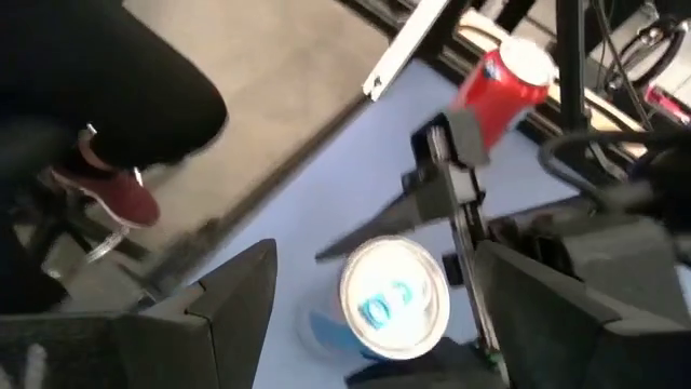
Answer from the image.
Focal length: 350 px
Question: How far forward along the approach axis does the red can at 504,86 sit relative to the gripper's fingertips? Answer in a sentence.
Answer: I'd say 8.4 inches.

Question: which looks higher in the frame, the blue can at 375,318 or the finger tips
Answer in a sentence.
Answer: The finger tips are higher in the frame.

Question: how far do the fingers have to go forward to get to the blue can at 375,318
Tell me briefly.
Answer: 1.0 inches.

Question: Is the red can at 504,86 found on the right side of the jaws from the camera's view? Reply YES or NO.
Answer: YES.

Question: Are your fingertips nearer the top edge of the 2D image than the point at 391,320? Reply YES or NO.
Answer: YES.

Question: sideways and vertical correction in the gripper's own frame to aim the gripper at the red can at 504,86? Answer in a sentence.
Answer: It's 4.8 inches to the right and 1.6 inches up.

